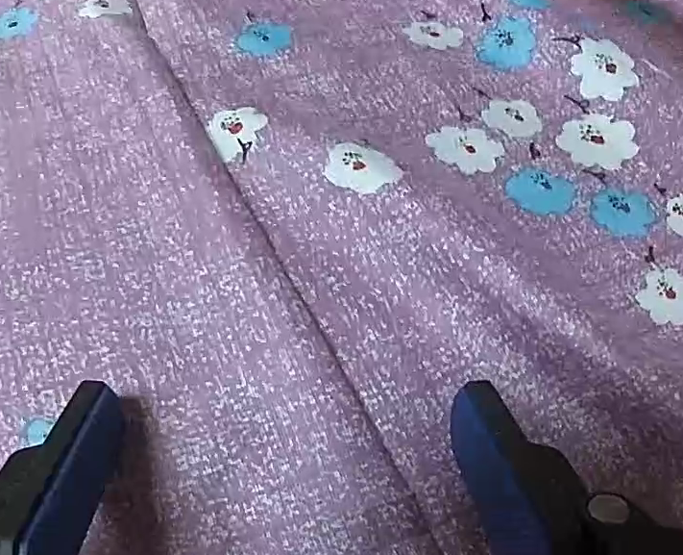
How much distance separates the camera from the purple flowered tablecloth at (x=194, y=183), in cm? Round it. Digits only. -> 15
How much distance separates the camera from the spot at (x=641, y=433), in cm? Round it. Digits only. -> 13
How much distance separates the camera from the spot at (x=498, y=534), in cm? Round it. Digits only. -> 9
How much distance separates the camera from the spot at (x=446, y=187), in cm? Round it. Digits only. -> 16
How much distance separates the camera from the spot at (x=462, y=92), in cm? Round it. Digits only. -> 18
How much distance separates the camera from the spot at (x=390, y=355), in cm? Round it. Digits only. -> 13
